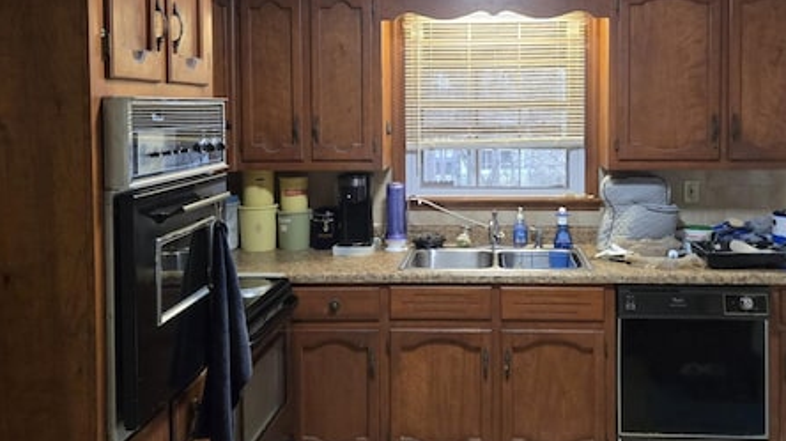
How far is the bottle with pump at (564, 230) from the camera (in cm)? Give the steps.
Edge pixels: (563, 206), (562, 249)
True span ≈ 21.0 cm
Span in pixels = sqrt((563 - 562)^2 + (249 - 206)^2) = 43 px
Focal length ≈ 740 px
Depth = focal length * true span / span in pixels = 740 * 21.0 / 43 = 361.4 cm
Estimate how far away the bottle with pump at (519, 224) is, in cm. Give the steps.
Edge pixels: (521, 206), (519, 247)
True span ≈ 20.0 cm
Span in pixels = sqrt((521 - 519)^2 + (247 - 206)^2) = 41 px
Depth = focal length * true span / span in pixels = 740 * 20.0 / 41 = 361.0 cm
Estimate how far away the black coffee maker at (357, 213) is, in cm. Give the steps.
Edge pixels: (354, 172), (356, 246)
True span ≈ 35.3 cm
Span in pixels = sqrt((356 - 354)^2 + (246 - 172)^2) = 74 px
Depth = focal length * true span / span in pixels = 740 * 35.3 / 74 = 353.0 cm
